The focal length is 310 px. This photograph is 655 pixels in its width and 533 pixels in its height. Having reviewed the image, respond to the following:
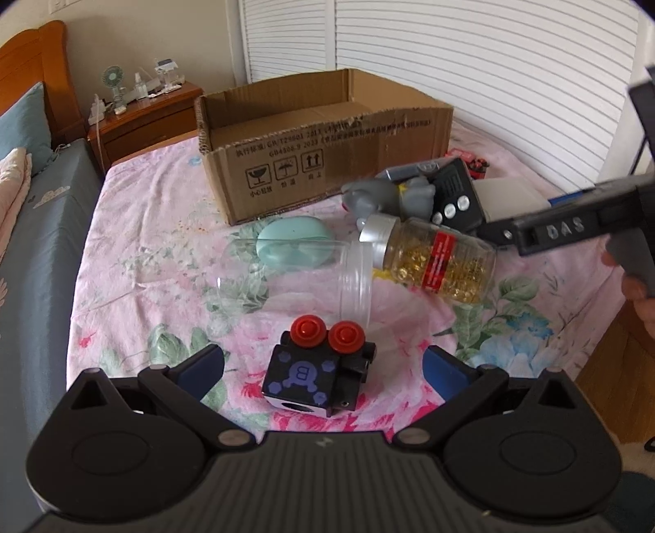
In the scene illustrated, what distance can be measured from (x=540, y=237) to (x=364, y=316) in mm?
110

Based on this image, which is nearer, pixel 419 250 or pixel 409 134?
pixel 419 250

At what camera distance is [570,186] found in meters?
0.400

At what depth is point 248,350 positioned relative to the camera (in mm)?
187

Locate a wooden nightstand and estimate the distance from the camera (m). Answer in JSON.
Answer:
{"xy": [142, 119], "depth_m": 0.860}

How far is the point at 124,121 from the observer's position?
0.818 meters

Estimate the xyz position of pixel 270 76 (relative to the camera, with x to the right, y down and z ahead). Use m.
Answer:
(-0.235, -0.872, 1.124)

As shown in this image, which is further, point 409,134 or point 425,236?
point 409,134

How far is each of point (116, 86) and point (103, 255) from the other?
1.140 metres

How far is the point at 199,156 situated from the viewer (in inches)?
14.51

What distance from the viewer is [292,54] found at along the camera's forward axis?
0.913m

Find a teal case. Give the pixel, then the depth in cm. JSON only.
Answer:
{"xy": [294, 246], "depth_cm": 22.0}

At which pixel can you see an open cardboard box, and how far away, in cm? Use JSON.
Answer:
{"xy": [327, 151], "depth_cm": 24.9}

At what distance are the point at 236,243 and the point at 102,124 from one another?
3.568 ft

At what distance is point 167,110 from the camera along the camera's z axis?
90.0cm

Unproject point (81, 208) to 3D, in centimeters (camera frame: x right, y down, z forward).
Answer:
(-63.5, -17.4, 59.7)

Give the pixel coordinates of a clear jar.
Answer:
(294, 283)

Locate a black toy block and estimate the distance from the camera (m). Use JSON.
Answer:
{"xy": [317, 371], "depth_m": 0.147}

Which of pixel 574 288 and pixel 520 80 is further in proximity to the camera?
pixel 520 80

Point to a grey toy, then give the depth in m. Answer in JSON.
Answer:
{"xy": [388, 197], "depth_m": 0.223}

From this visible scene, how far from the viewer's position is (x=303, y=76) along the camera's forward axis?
0.400 metres

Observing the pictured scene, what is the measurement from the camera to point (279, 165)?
240 mm

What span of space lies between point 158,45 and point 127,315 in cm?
145.0
